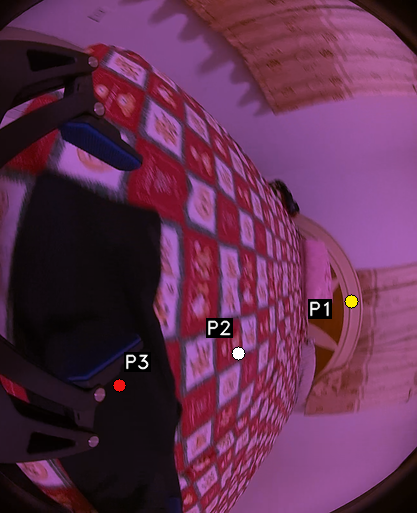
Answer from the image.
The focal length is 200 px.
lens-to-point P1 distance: 128.3 centimetres
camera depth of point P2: 36.0 centimetres
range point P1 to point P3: 185.2 centimetres
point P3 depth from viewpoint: 13.6 centimetres
